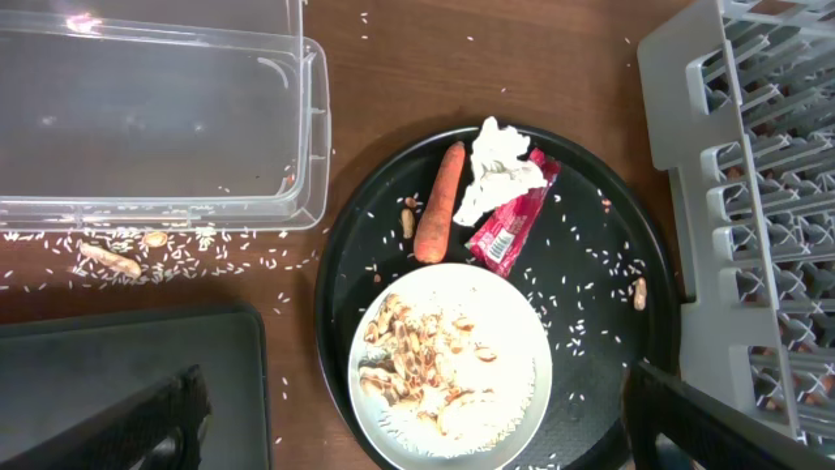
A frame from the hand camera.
Scanning the photo from its right edge to its left, does the centre come after or before the round black tray at pixel 578,441?
=> after
A puck slides from the round black tray at pixel 578,441 horizontally toward the left border of the image. Will it go over the image's central vertical line?
=> yes
